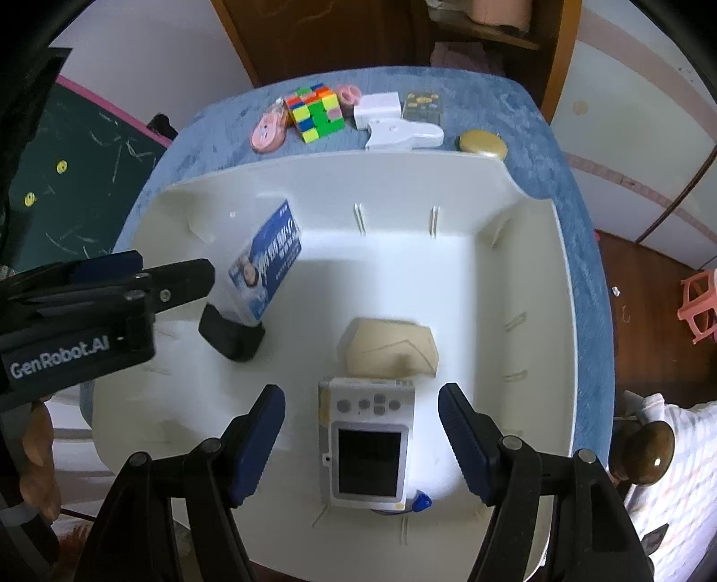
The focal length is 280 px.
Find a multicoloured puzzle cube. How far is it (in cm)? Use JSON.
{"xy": [316, 112], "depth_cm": 24.9}
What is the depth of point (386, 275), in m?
0.213
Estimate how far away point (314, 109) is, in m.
0.245
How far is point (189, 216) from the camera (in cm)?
21.7
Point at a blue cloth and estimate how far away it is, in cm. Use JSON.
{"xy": [516, 117], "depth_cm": 25.4}
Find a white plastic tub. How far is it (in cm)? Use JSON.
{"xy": [529, 287], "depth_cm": 15.0}
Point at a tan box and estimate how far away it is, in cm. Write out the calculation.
Pixel: (390, 347)
Opposite edges: (343, 347), (437, 350)
Size in the image = √((437 - 343)² + (350 - 347)²) = 94 px
Actual size ≈ 6.0 cm
Depth = focal length · actual size / size in the image = 280 · 6.0 / 94 = 17.9 cm
